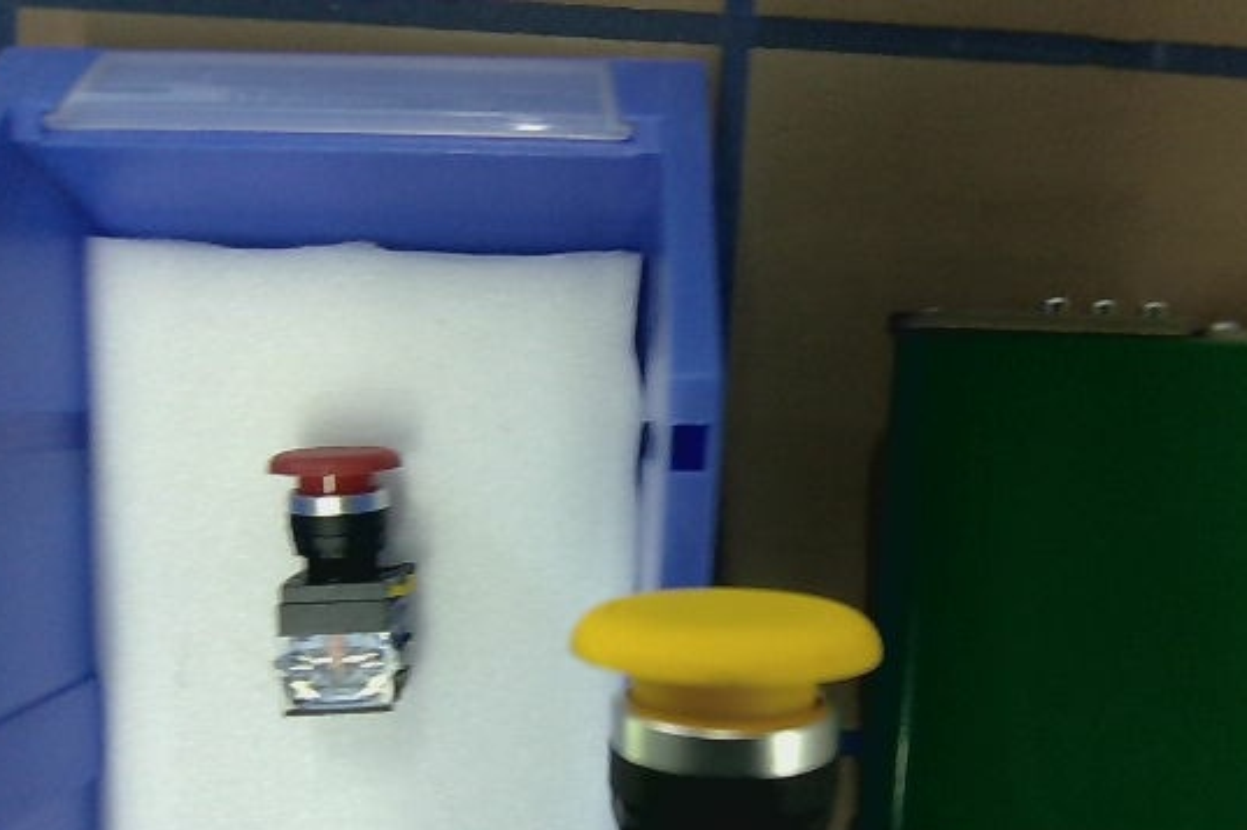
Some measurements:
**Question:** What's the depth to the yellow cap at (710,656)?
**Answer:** Around 144 millimetres.

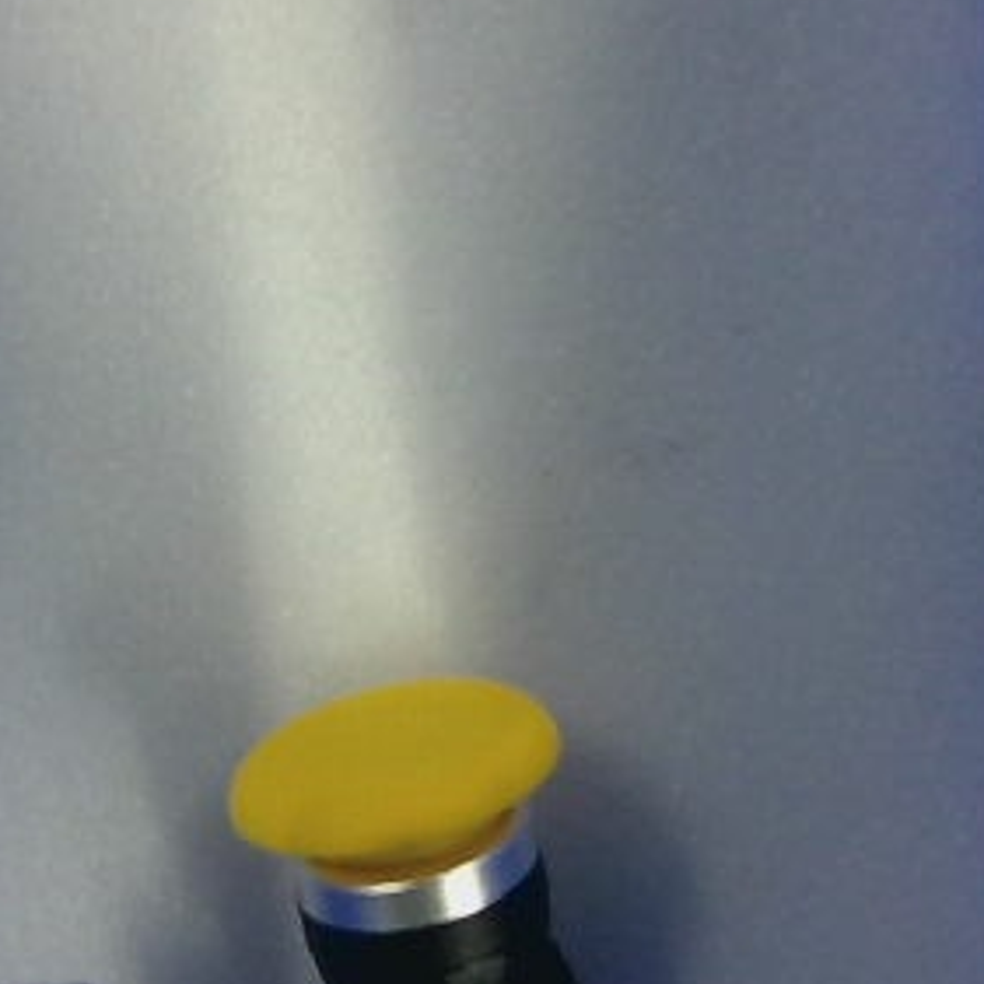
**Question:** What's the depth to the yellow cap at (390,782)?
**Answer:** Around 186 millimetres.

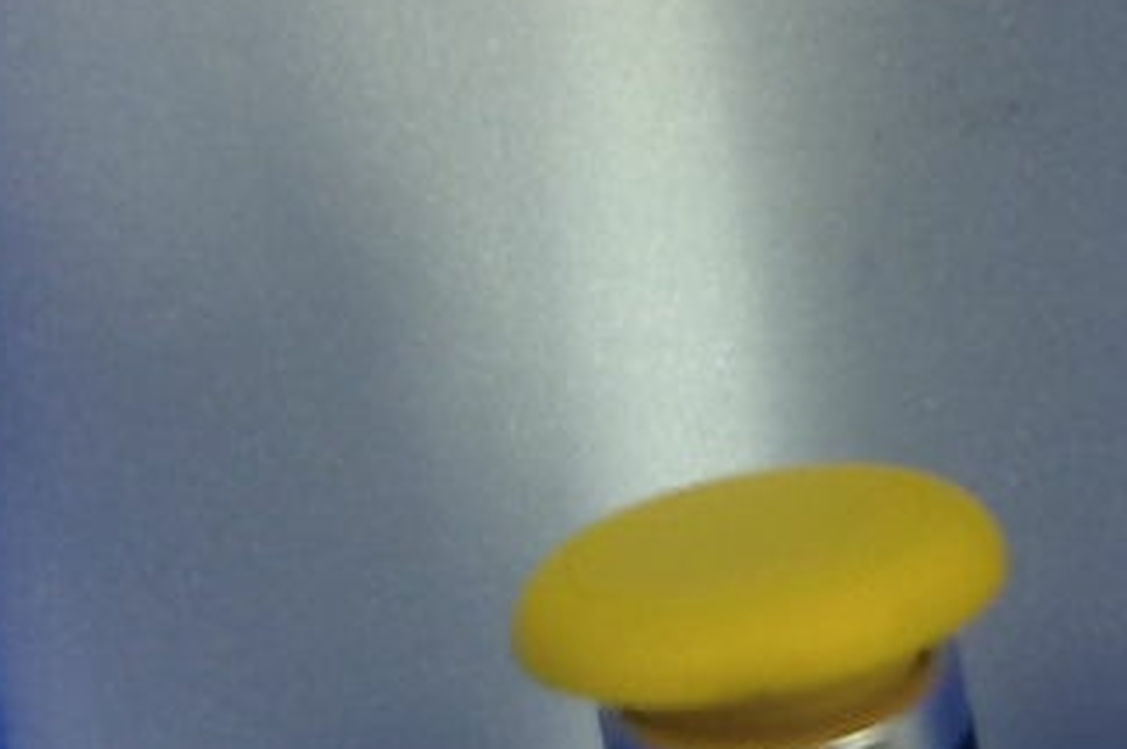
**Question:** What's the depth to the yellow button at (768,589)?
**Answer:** Around 128 millimetres.

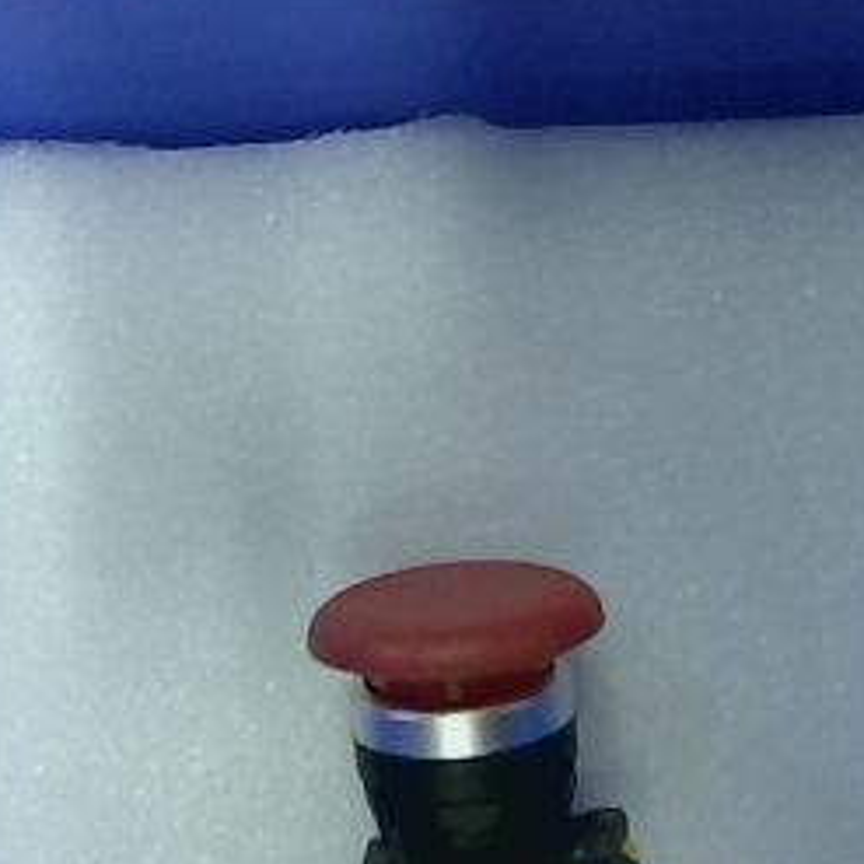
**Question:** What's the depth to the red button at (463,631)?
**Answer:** Around 197 millimetres.

